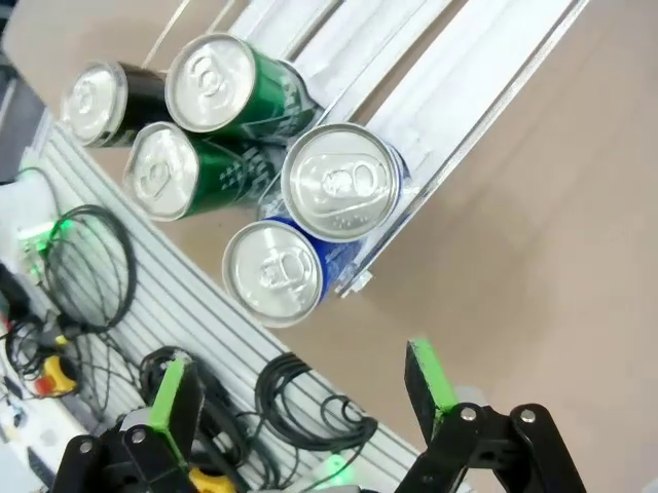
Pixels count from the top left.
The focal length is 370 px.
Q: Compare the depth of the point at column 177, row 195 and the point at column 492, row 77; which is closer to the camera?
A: point at column 177, row 195
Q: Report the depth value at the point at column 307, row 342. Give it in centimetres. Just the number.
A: 33.8
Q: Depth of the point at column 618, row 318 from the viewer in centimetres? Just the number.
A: 26.3
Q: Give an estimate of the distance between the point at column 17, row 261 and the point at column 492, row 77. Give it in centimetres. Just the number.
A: 77.7
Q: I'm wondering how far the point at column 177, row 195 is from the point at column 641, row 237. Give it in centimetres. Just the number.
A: 35.3
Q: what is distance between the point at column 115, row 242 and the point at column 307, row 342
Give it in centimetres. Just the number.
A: 40.5
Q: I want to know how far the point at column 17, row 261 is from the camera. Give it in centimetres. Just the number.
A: 52.8
